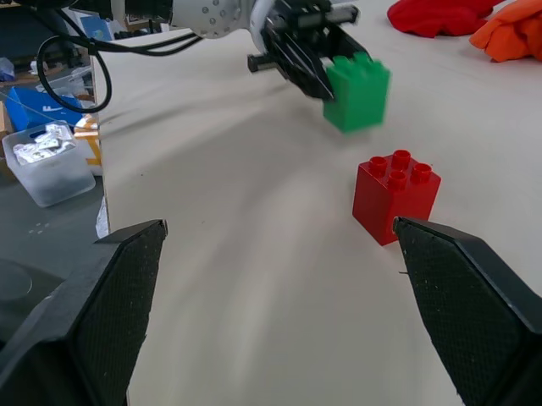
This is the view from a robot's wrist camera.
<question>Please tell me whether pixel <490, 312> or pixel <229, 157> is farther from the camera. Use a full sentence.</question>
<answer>From the camera's viewpoint, the farther of pixel <490, 312> and pixel <229, 157> is pixel <229, 157>.</answer>
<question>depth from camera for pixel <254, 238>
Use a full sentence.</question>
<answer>Pixel <254, 238> appears at a camera distance of 20.1 centimetres.</answer>
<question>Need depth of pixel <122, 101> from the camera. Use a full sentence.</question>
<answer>Along the camera's viewing axis, pixel <122, 101> is 38.6 centimetres out.</answer>
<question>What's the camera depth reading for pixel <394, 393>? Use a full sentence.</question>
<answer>Seen from the camera, pixel <394, 393> lies at a depth of 12.5 centimetres.</answer>
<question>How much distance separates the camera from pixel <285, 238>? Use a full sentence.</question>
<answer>As far as I can tell, pixel <285, 238> is 19.9 centimetres from the camera.</answer>
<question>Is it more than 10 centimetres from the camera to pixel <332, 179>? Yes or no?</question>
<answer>Yes</answer>
